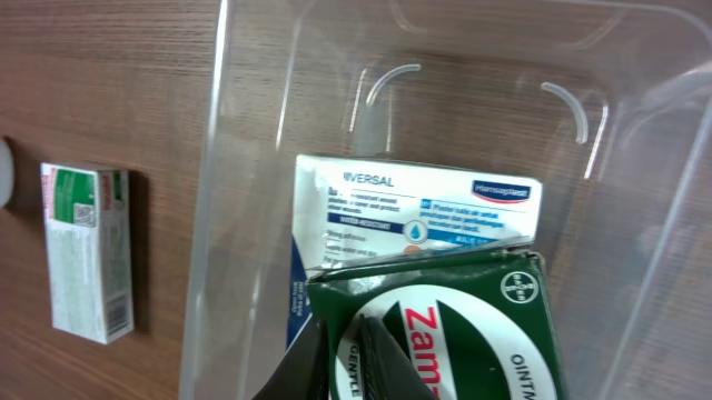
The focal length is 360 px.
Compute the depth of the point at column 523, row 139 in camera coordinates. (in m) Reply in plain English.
In this image, the depth of the point at column 523, row 139 is roughly 0.166 m.
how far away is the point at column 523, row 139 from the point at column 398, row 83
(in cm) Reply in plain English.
In the real scene, the point at column 398, row 83 and the point at column 523, row 139 are separated by 6.5 cm, point to point.
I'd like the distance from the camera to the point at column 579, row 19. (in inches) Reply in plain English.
The camera sees the point at column 579, row 19 at a depth of 6.0 in.
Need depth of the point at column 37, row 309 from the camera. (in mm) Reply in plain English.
The distance from the camera to the point at column 37, row 309 is 295 mm.
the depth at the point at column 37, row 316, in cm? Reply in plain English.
The distance from the camera to the point at column 37, row 316 is 29.7 cm.
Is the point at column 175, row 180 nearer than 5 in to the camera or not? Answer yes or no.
no
